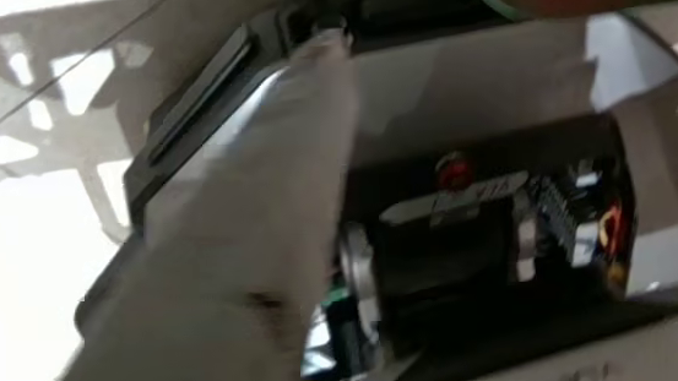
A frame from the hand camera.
Give the depth of the point at x=638, y=147 relative to the camera. (in mm) Just the number. 574
The point at x=638, y=147 to the point at x=552, y=110, how far, in mm? Just the number. 82
Depth difference? the point at x=31, y=64 vs. the point at x=552, y=110. (in mm) Just the number. 231
